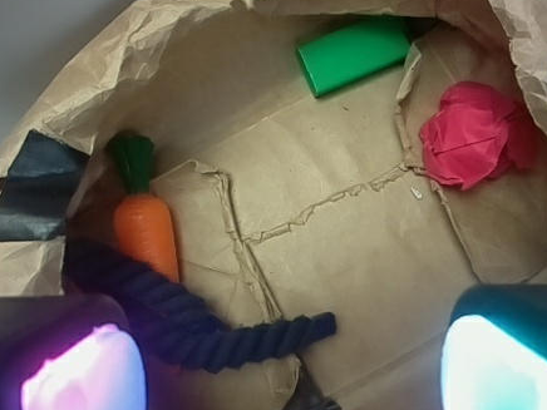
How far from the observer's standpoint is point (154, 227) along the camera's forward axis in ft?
0.73

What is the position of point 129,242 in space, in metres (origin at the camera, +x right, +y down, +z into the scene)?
(-0.076, 0.020, 0.220)

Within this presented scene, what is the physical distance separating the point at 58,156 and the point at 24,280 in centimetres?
4.4

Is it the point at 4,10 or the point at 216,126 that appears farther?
the point at 216,126

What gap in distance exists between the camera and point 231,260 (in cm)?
23.6

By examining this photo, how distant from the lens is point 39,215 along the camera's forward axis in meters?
0.14

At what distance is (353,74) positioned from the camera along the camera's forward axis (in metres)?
0.23

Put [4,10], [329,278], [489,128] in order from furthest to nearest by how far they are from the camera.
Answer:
[329,278], [489,128], [4,10]

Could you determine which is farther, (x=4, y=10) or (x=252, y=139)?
(x=252, y=139)

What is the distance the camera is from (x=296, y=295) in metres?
0.23

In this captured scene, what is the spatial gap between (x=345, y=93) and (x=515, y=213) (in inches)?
4.69

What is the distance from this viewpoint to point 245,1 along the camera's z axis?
16.4 centimetres

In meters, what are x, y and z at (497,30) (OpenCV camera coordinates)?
(0.109, -0.084, 0.190)

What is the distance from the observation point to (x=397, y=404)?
8.64 inches

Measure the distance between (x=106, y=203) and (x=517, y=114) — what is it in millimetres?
221

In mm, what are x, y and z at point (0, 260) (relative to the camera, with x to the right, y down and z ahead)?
(-90, 19, 135)

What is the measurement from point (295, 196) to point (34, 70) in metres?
0.15

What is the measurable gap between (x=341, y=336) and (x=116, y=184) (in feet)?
0.50

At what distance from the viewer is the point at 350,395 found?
0.730 feet

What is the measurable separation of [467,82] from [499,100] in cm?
2.9

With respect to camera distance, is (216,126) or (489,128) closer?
(489,128)

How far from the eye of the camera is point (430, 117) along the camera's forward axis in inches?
9.28

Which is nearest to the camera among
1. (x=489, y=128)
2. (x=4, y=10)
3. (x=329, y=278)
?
(x=4, y=10)
